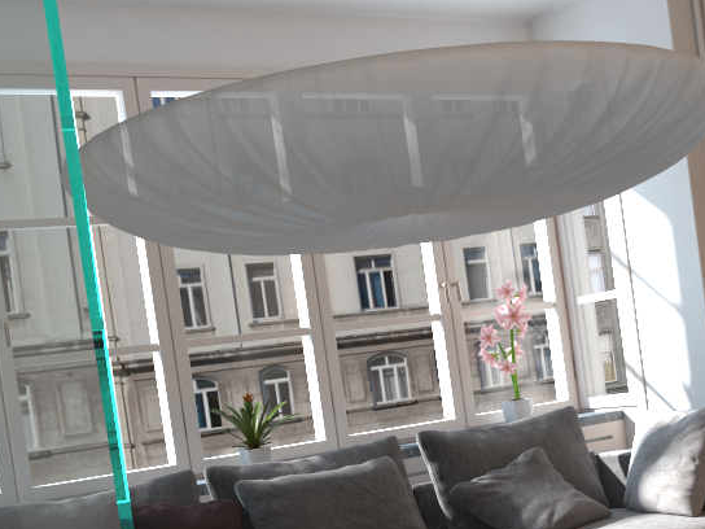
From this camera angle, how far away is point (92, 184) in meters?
2.33

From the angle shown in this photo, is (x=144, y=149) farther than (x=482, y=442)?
No

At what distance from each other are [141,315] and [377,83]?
178 feet

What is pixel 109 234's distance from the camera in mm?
55544

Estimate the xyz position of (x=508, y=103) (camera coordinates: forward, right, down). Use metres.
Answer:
(2.00, 0.27, -0.27)

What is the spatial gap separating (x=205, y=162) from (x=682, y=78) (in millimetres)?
890

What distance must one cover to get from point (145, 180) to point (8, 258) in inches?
49.9

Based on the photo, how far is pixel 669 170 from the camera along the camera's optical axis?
5095 millimetres

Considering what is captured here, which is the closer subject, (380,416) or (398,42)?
(398,42)

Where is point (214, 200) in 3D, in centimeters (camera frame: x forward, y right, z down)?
(224, -26, -12)

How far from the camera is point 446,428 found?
210 inches

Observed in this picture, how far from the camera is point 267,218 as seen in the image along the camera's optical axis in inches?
92.0

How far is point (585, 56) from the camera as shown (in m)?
1.99

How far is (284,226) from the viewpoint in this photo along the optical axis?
2.38 metres

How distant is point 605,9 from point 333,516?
9.06 ft

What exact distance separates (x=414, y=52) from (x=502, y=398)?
5224 centimetres

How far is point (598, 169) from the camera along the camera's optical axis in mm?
2331

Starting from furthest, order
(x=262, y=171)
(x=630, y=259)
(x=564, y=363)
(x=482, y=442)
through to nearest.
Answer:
(x=564, y=363) → (x=630, y=259) → (x=482, y=442) → (x=262, y=171)

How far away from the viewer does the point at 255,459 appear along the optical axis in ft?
15.2

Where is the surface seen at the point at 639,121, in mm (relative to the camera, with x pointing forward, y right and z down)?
(2172, 539, -268)

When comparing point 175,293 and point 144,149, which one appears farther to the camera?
point 175,293

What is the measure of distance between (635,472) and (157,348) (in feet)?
6.62

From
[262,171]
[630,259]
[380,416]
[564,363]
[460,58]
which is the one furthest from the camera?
[380,416]
